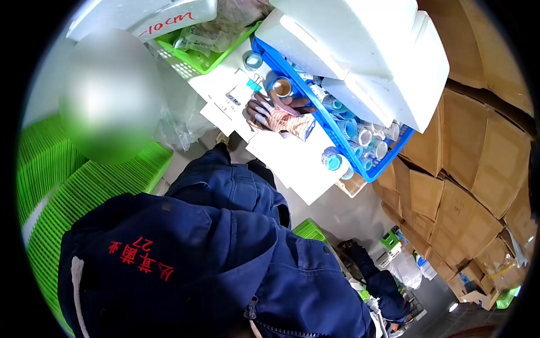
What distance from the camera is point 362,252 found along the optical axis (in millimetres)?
1954

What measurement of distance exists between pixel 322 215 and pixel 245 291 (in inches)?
68.78

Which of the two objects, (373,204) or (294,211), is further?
(373,204)

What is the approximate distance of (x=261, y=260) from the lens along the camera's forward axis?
0.509ft

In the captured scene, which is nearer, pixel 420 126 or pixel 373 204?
pixel 420 126

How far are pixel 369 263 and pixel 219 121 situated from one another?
2.223m

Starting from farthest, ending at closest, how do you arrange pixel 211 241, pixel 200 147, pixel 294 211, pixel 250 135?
pixel 294 211
pixel 200 147
pixel 250 135
pixel 211 241

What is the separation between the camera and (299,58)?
0.955 feet

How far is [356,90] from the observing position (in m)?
0.302

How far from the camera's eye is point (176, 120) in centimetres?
71.5

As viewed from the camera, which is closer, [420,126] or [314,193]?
[420,126]

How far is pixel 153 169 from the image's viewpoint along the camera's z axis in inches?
29.80

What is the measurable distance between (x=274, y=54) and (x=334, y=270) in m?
0.429

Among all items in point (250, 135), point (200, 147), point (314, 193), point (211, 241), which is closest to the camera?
point (211, 241)

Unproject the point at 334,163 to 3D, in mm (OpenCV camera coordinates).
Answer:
(184, -56, 563)

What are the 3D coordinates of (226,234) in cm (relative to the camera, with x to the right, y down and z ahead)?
(-6.0, 6.0, 17.9)

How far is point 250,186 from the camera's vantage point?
415 mm

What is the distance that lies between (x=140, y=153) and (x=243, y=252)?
96.9cm

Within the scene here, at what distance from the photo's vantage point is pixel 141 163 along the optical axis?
27.43 inches

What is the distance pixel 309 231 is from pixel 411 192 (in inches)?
40.72

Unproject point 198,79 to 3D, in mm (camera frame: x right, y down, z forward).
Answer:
(-218, -270, 367)

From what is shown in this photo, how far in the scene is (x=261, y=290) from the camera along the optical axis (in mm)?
142

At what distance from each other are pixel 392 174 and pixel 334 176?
0.844 m
